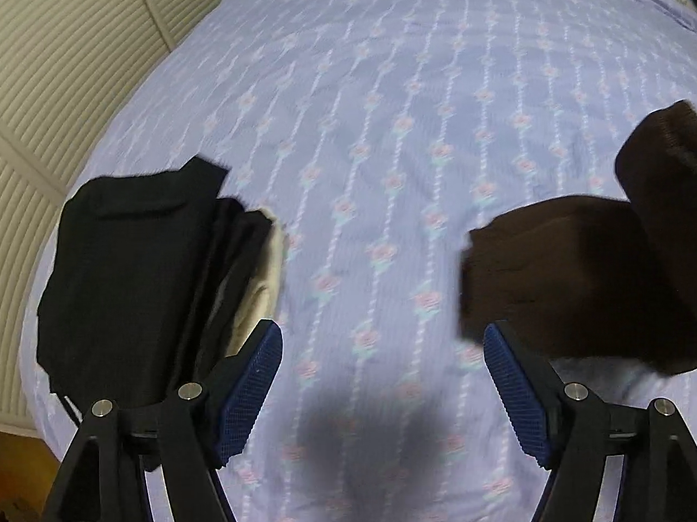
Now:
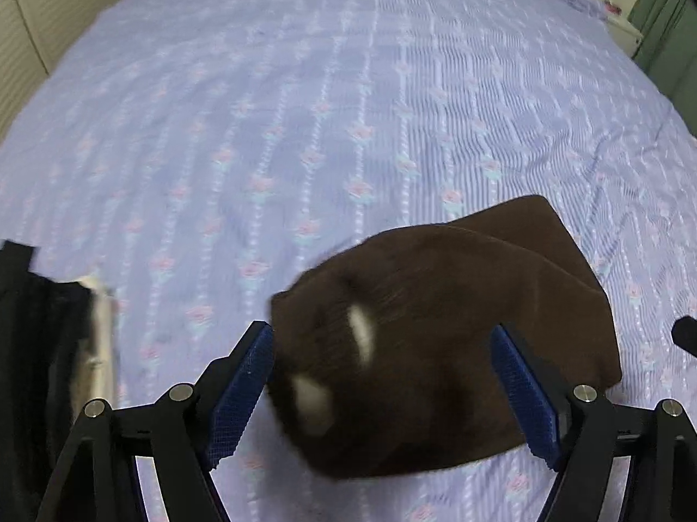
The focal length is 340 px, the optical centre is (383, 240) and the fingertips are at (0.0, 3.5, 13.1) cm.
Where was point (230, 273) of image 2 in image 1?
[414, 220]
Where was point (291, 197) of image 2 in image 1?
[468, 164]
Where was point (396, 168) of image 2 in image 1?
[552, 153]
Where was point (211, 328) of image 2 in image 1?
[392, 265]
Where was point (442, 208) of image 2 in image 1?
[589, 190]
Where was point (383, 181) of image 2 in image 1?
[543, 161]
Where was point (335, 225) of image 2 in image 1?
[508, 191]
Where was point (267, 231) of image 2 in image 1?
[448, 189]
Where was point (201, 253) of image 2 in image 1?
[386, 201]
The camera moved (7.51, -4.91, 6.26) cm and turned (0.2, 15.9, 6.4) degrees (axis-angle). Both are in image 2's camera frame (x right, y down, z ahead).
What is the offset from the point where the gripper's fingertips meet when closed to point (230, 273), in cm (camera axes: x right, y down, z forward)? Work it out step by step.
Same point in image 1: (414, 220)
Lens distortion: too large to triangulate
Depth by eye ≈ 29.9 cm
Right of the camera ≈ -14.6 cm
Down from the camera ≈ 3.2 cm
From the fingertips = (right, down, depth) - fingertips = (-14.6, 3.2, 29.9) - (0.0, 3.5, 13.1) = (-14.6, -0.3, 16.8) cm
Between the fingers? no
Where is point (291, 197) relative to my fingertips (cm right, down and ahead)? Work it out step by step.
Same point in image 1: (468, 164)
Lens distortion: too large to triangulate
Depth by eye ≈ 34.0 cm
Right of the camera ≈ -9.5 cm
Down from the camera ≈ -4.4 cm
From the fingertips = (right, down, depth) - fingertips = (-9.5, -4.4, 34.0) - (0.0, 3.5, 13.1) = (-9.5, -7.9, 20.9) cm
Between the fingers? no
